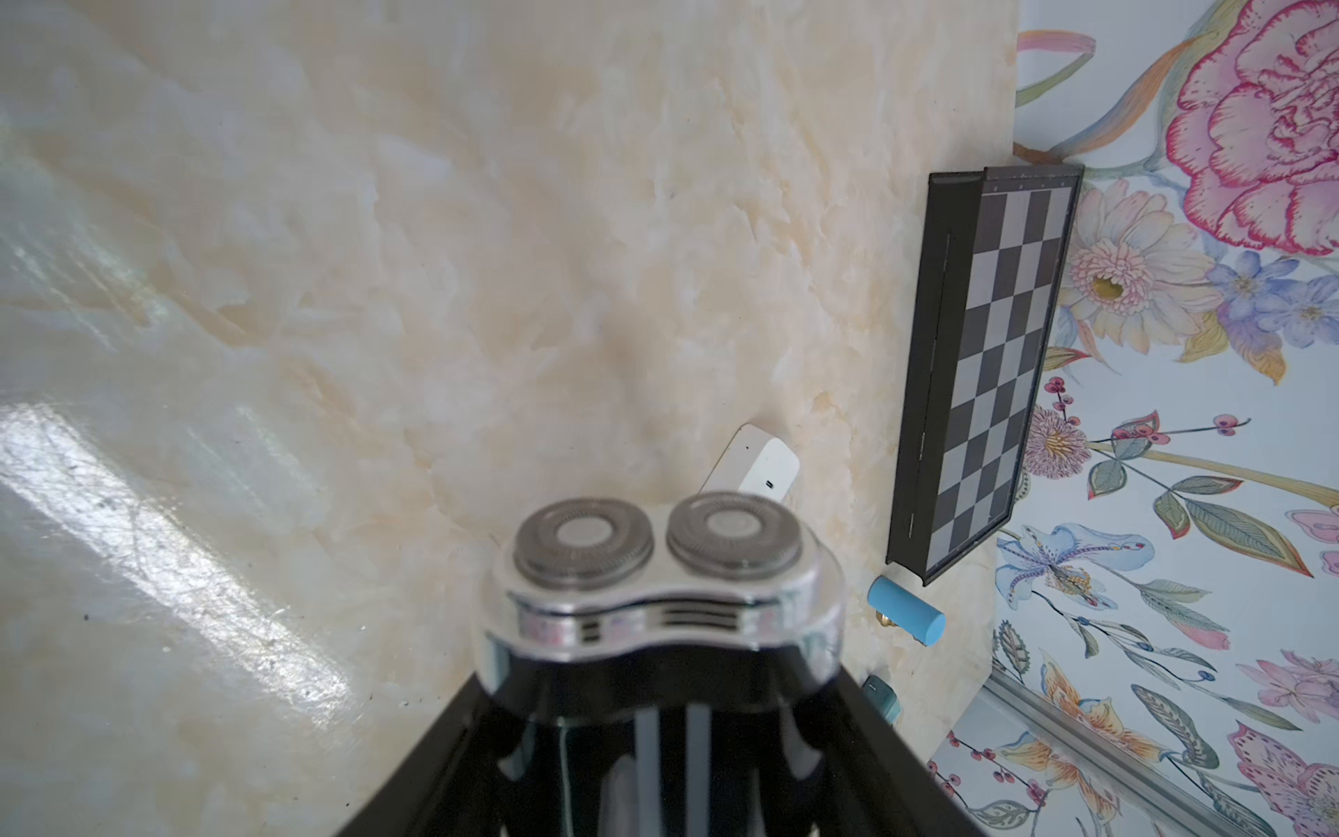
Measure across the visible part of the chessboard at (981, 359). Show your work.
Actual span ≈ 31.1 cm
Endpoints: (956, 559), (1007, 167)
Span in the image = √((1007 − 956)² + (559 − 167)²) = 395 px
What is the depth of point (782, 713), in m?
0.061
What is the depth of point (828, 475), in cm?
35.9
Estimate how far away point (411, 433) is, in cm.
19.2
